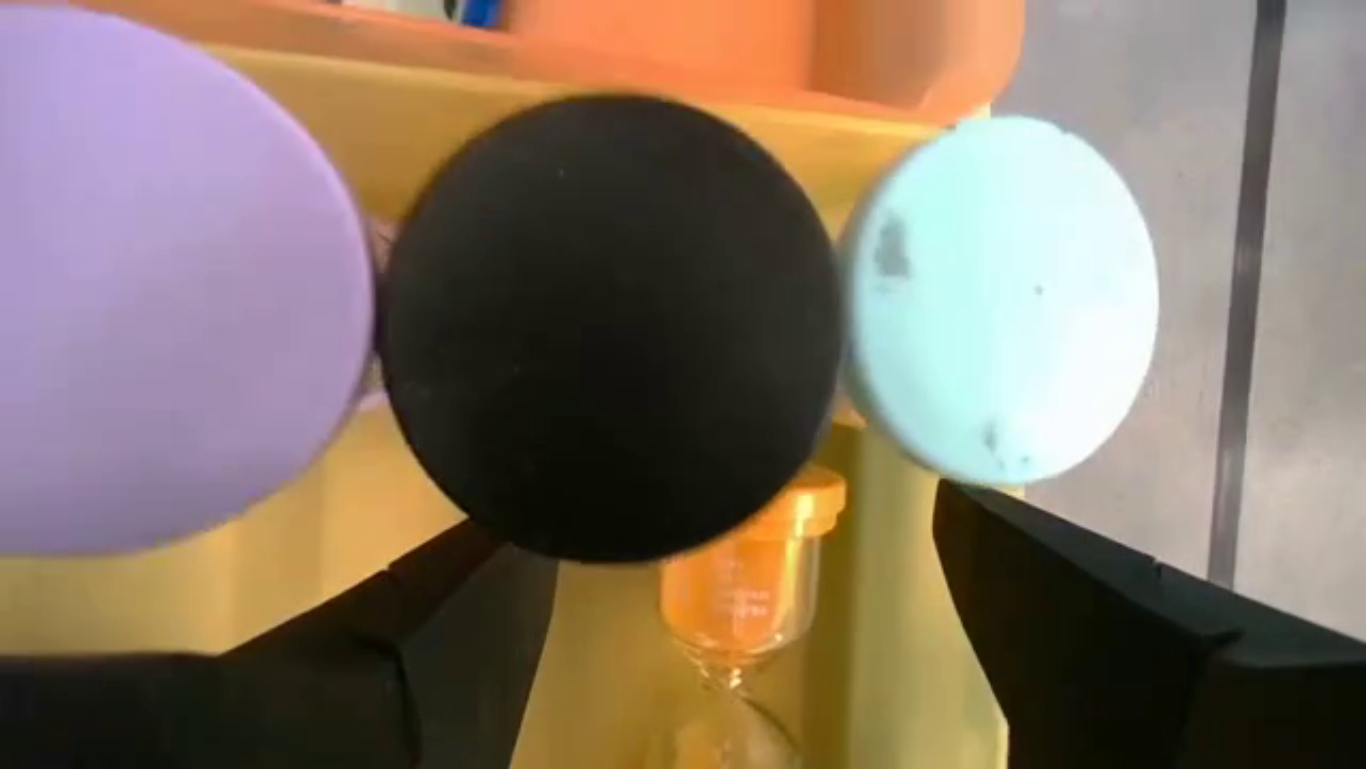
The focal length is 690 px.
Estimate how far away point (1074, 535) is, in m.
0.083
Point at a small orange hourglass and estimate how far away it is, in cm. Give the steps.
Position in the image: (737, 586)
Endpoints: (660, 603), (808, 628)
Span in pixels = √((808 - 660)² + (628 - 603)²) = 150 px
True span ≈ 3.2 cm
Distance from the camera = focal length · true span / span in pixels = 690 · 3.2 / 150 = 14.7 cm
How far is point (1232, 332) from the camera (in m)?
1.372
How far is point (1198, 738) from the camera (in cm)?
5.9
